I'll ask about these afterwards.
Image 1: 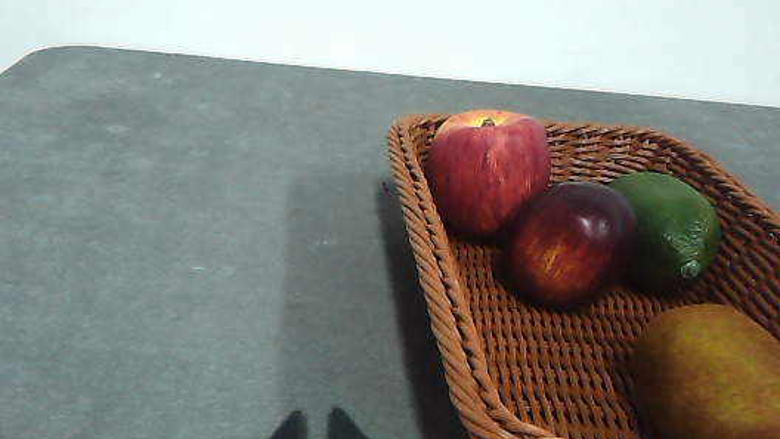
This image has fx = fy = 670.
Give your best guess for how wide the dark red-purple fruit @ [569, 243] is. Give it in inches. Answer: 2.2
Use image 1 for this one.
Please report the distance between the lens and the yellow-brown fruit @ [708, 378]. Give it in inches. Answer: 9.8
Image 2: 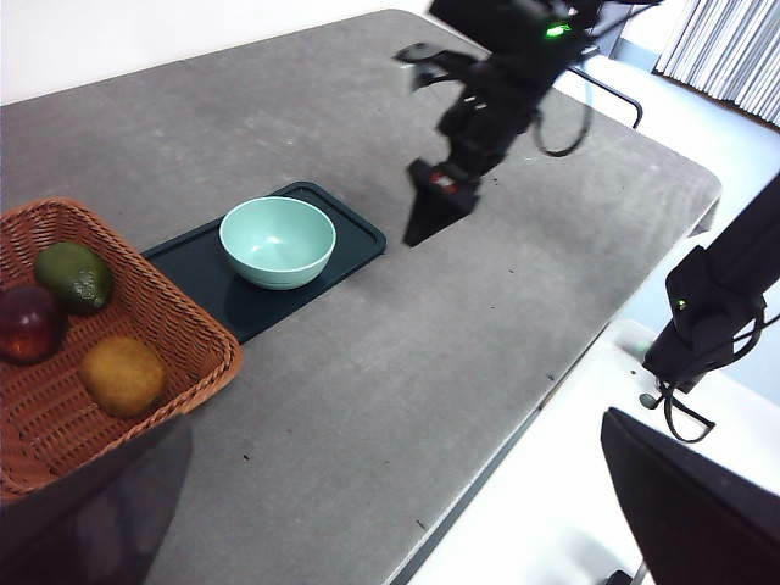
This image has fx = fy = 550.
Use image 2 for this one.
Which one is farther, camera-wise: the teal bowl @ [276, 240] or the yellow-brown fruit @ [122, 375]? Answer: teal bowl
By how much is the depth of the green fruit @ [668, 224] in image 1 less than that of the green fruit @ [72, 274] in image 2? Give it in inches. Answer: 6.4
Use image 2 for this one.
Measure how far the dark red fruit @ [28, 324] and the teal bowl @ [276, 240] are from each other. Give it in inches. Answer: 10.3
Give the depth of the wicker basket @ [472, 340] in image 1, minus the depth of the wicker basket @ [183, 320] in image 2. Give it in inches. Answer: -10.3
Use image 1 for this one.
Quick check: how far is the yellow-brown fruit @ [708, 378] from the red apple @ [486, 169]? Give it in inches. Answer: 6.2
